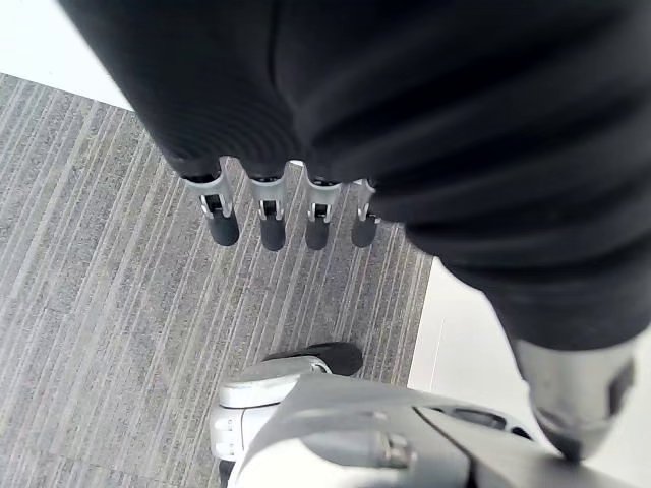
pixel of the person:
can't see any person
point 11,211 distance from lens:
500 mm
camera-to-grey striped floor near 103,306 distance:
507 mm
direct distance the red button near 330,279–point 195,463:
red button not found
